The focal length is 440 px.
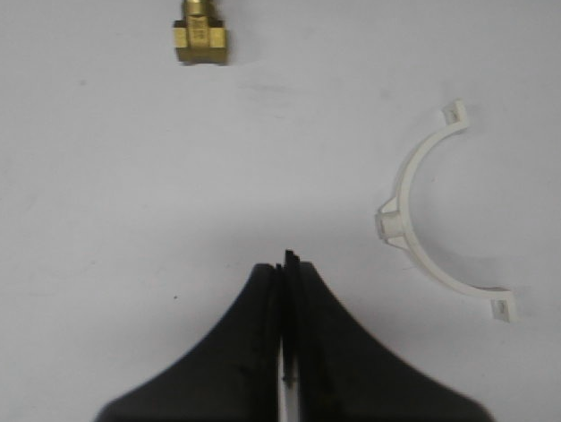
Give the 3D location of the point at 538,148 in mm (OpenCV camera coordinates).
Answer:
(187, -46, 320)

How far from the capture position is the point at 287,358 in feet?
0.38

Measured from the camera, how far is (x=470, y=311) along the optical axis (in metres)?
0.31

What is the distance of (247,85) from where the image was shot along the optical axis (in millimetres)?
314

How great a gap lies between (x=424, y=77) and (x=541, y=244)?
145 millimetres

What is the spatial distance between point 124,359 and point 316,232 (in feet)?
0.50

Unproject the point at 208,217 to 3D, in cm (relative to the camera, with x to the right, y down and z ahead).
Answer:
(-5.0, 0.4, 30.5)

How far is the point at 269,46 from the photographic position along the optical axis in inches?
12.47

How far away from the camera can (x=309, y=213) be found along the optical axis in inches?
12.13

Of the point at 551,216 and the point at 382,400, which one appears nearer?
the point at 382,400

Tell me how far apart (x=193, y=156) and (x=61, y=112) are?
96 mm

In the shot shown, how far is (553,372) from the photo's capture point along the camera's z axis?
30.6cm

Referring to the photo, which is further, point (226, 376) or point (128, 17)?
point (128, 17)

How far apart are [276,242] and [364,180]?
0.08 metres

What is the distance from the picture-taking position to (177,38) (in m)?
0.29

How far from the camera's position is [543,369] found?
0.31 meters

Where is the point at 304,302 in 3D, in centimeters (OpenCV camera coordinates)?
(0.5, 2.1, 10.0)

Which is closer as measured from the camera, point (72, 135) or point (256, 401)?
point (256, 401)

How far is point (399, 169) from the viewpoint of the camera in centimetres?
31.3

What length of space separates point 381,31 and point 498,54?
0.292 ft

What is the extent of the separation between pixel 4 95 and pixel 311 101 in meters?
0.21
